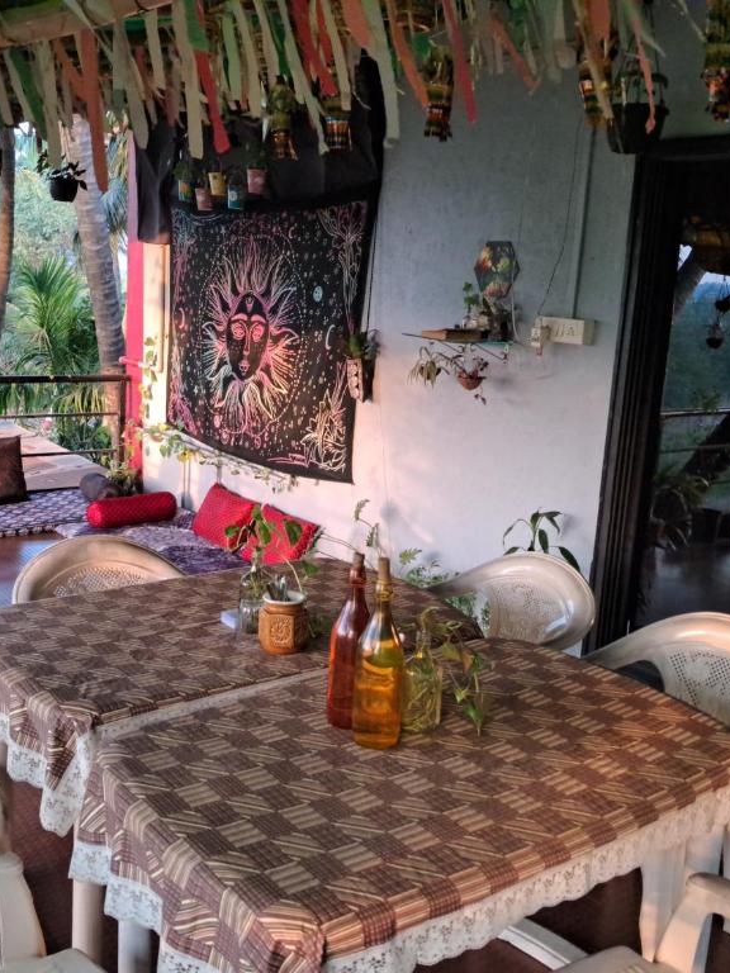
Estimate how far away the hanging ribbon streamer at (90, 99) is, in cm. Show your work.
Opposite edges: (86, 27), (99, 191)
True size ~ 29.6 cm
Size in pixels = sqrt((99 - 86)**2 + (191 - 27)**2) = 165 px
Focal length ~ 1020 px
Depth = focal length * true size / size in pixels = 1020 * 29.6 / 165 = 183.0 cm
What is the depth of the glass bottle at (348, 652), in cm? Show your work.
Opposite edges: (360, 552), (335, 728)
True size ~ 35.4 cm
Size in pixels = sqrt((360 - 335)**2 + (728 - 552)**2) = 178 px
Depth = focal length * true size / size in pixels = 1020 * 35.4 / 178 = 202.9 cm
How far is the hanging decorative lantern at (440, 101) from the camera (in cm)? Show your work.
Opposite edges: (441, 52), (438, 141)
True size ~ 22.1 cm
Size in pixels = sqrt((441 - 438)**2 + (141 - 52)**2) = 89 px
Depth = focal length * true size / size in pixels = 1020 * 22.1 / 89 = 253.3 cm
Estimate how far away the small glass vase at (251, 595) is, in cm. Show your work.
Opposite edges: (262, 548), (241, 630)
True size ~ 21.3 cm
Size in pixels = sqrt((262 - 241)**2 + (630 - 548)**2) = 85 px
Depth = focal length * true size / size in pixels = 1020 * 21.3 / 85 = 255.6 cm
